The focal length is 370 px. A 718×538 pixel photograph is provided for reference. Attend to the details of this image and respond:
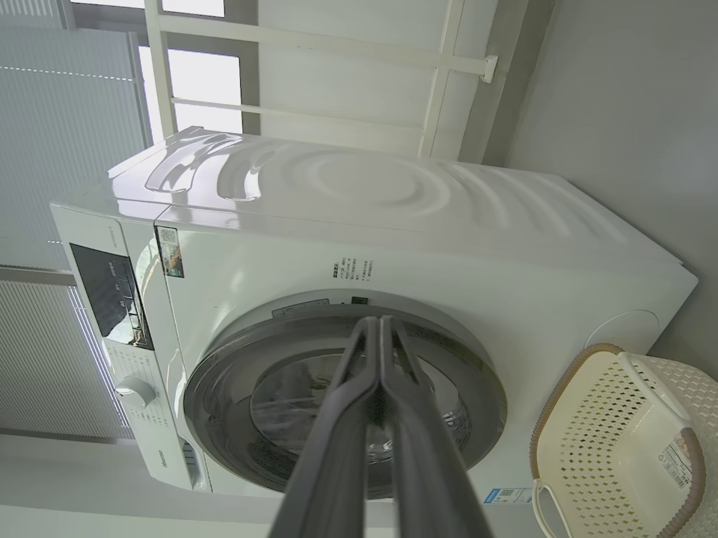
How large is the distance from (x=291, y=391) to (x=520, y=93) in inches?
41.02

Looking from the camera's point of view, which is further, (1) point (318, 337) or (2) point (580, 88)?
(2) point (580, 88)

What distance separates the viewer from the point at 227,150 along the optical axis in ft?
2.223

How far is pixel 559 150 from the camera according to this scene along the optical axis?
0.898 metres

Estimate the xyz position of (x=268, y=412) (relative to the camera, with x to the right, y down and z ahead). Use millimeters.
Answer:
(-154, 240, 603)

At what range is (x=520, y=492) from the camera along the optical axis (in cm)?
71.2

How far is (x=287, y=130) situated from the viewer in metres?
1.330

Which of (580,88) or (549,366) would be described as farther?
(580,88)

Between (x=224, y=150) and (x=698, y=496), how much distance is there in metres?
0.797

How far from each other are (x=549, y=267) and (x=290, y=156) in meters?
0.480

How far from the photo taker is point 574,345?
0.515 metres

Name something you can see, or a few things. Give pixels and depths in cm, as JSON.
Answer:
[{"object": "machine", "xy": [413, 225], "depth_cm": 49.6}, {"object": "white railing", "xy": [338, 45], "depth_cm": 116.9}]

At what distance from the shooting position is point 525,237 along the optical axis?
20.13 inches

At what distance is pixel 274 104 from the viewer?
4.279 ft

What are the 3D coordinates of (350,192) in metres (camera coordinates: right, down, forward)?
(-0.015, -0.117, 0.575)

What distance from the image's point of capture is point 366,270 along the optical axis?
1.470 feet

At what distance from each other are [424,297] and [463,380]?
13.2 centimetres
